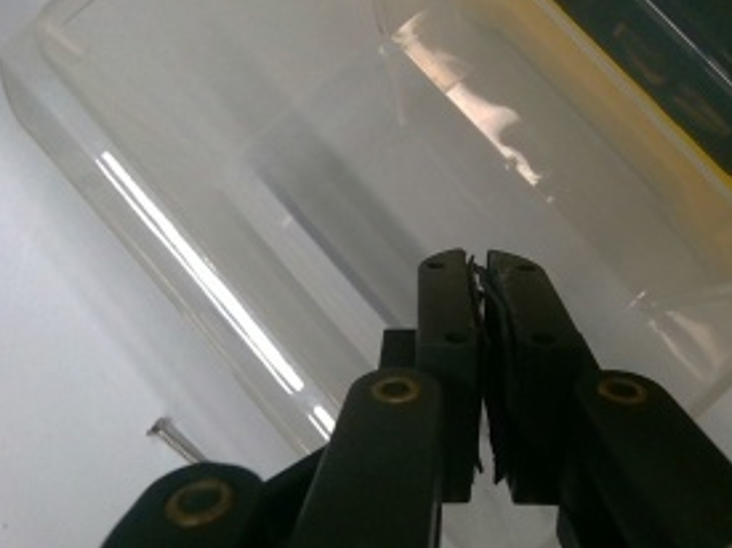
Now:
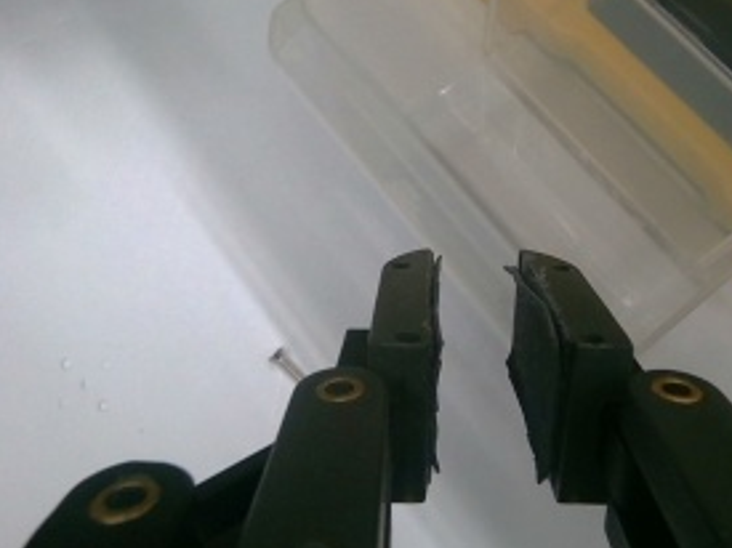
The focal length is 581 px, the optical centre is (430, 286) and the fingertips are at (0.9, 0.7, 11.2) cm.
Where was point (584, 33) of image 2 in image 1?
out of view
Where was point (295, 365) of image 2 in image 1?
[181, 436]
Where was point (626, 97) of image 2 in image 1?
[566, 75]
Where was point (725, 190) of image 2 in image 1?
[687, 193]
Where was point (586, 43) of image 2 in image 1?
[513, 12]
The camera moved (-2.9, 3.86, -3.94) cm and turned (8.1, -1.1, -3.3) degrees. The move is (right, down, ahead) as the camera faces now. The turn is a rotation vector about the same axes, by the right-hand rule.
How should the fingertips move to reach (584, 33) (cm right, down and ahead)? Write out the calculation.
Match in image 1: out of view, so can't triangulate
Depth by eye: about 22.9 cm
Right of the camera = (x - centre x) * depth / focal length = (584 - 430) * 22.9 / 581 = 6.1 cm
Down from the camera = (y - centre y) * depth / focal length = (33 - 286) * 22.9 / 581 = -10.0 cm
Offset = (right, down, depth) - fingertips = (6.1, -10.0, 22.9) - (0.9, 0.7, 11.2) = (5.2, -10.7, 11.7) cm
Between the fingers? no
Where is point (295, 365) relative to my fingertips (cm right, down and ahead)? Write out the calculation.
Match in image 1: (181, 436)
Lens distortion: small
With the camera's turn undone = (181, 436) rotated by (-8.1, 1.1, 3.3) degrees = (172, 511)
Disparity in y = 511 - 365 = 146 px
Pixels from centre = 511 - 286 = 225 px
Depth = (focal length * move down - pixels from centre * move ahead) / disparity = (581 * 3.86 - 225 * (-3.94)) / 146 = (2242.66 - (-886.5)) / 146 = 3129.16 / 146 = 21.4 cm
Right of the camera = (x - centre x) * depth / focal length = (295 - 430) * 21.4 / 581 = -5.0 cm
Down from the camera = (y - centre y) * depth / focal length = (365 - 286) * 21.4 / 581 = 2.9 cm
Offset = (right, down, depth) - fingertips = (-5.0, 2.9, 21.4) - (0.9, 0.7, 11.2) = (-5.9, 2.2, 10.2) cm
Between the fingers? no
